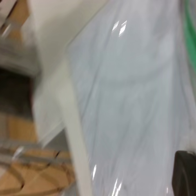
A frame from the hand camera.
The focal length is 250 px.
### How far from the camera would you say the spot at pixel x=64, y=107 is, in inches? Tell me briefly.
The camera sees the spot at pixel x=64, y=107 at a depth of 14.9 inches.

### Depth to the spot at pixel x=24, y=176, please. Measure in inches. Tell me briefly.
The spot at pixel x=24, y=176 is at a depth of 68.4 inches.

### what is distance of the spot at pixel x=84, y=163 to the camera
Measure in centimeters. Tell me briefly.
Along the camera's viewing axis, the spot at pixel x=84, y=163 is 32.0 centimeters out.

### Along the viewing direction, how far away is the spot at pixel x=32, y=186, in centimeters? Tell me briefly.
In this image, the depth of the spot at pixel x=32, y=186 is roughly 164.4 centimeters.

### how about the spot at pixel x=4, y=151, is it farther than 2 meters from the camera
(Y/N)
N.

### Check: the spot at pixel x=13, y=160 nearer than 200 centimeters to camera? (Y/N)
Y.

